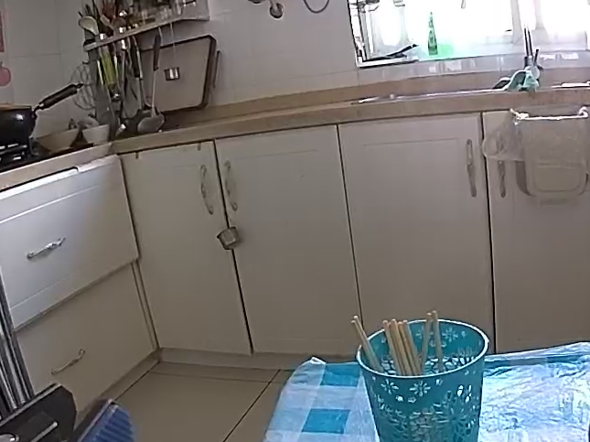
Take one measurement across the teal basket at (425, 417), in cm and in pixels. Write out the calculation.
True span ≈ 10.9 cm
Edge pixels: (373, 417), (481, 400)
Apparent span = sqrt((481 - 373)^2 + (417 - 400)^2) = 109 px
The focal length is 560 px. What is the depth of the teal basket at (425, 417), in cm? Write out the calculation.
Distance from the camera = focal length * true span / apparent span = 560 * 10.9 / 109 = 56.0 cm
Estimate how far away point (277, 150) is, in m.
1.48
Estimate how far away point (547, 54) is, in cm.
174.5
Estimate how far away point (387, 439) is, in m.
0.56
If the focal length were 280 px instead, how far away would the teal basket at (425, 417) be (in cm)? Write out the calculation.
Distance from the camera = focal length * true span / apparent span = 280 * 10.9 / 109 = 28.0 cm
